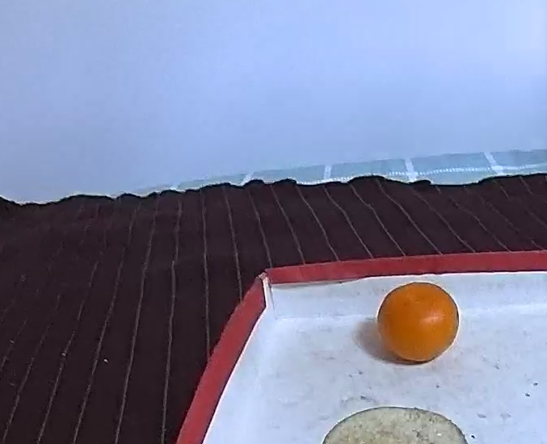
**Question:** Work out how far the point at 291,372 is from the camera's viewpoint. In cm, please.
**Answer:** 32.0 cm

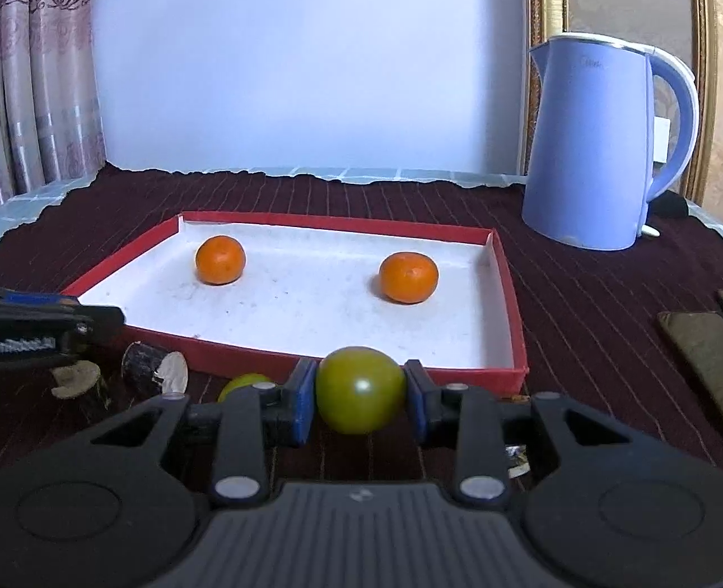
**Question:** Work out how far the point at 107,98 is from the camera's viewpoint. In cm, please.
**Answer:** 100.9 cm

